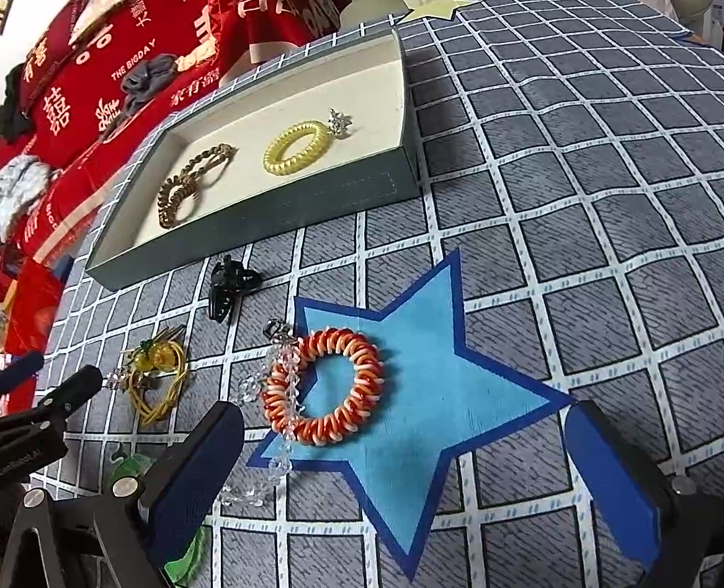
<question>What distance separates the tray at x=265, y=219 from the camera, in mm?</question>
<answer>Approx. 223 mm.</answer>
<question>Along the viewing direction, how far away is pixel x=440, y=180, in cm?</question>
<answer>Approx. 20.7 cm.</answer>
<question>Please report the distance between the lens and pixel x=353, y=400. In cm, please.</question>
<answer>Approx. 14.7 cm.</answer>
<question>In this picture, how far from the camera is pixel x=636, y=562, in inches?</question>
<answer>Approx. 3.2 in.</answer>
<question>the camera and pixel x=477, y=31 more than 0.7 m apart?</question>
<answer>No.</answer>
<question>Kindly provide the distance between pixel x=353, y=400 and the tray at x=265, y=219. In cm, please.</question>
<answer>Approx. 12.7 cm.</answer>
